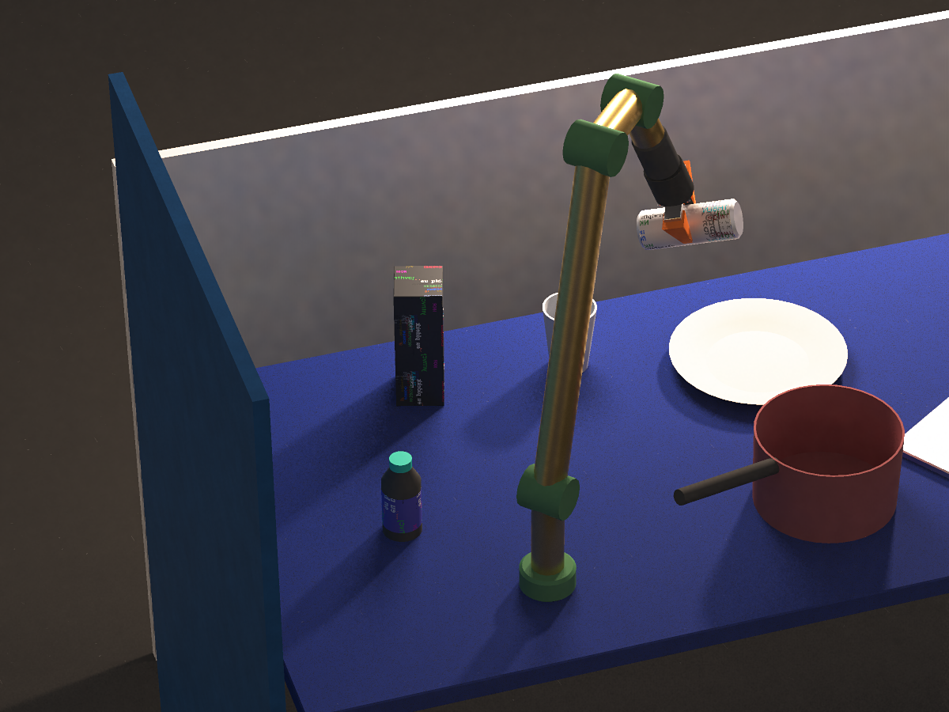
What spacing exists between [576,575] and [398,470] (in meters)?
0.27

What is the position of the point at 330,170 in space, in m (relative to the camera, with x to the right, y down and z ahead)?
(-0.209, -0.269, 5.019)

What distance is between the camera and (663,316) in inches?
196.40

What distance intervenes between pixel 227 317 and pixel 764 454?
82.4cm

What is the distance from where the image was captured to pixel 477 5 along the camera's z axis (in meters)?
7.06

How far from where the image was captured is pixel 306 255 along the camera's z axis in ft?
16.71

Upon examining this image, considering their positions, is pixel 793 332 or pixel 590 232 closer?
pixel 590 232

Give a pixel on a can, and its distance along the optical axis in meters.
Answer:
(700, 223), 4.546 meters

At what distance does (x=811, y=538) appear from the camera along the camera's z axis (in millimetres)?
4575

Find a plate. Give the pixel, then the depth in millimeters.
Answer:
(756, 349), 4916 millimeters

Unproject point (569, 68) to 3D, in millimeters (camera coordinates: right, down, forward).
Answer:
(188, -571, 6862)

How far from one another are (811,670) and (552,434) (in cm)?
121.6

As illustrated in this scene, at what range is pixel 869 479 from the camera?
4522 mm

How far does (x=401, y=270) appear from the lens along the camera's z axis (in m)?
4.76

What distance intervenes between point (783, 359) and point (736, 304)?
126 millimetres

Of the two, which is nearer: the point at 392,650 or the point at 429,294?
the point at 392,650

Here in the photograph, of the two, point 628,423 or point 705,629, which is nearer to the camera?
point 705,629

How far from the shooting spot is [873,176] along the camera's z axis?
17.521ft

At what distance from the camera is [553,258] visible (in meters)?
5.24
